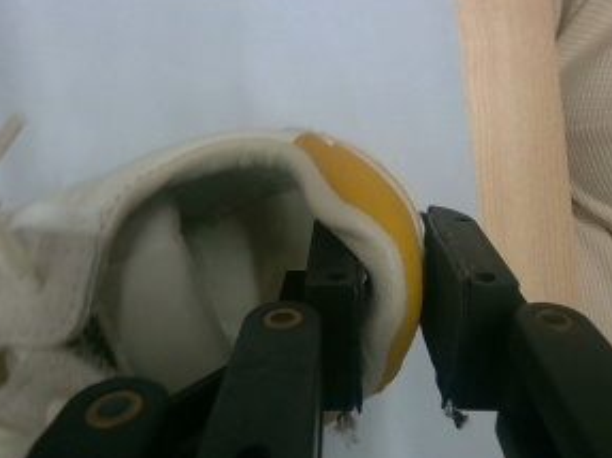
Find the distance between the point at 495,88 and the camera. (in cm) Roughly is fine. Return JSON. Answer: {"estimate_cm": 16}
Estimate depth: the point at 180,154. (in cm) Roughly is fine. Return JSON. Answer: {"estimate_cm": 8}
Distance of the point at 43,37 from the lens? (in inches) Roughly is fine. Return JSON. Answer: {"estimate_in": 6}
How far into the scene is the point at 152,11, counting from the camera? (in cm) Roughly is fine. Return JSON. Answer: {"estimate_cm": 14}
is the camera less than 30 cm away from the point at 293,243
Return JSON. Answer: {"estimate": true}
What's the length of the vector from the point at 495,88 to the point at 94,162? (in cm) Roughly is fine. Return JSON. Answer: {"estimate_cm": 14}
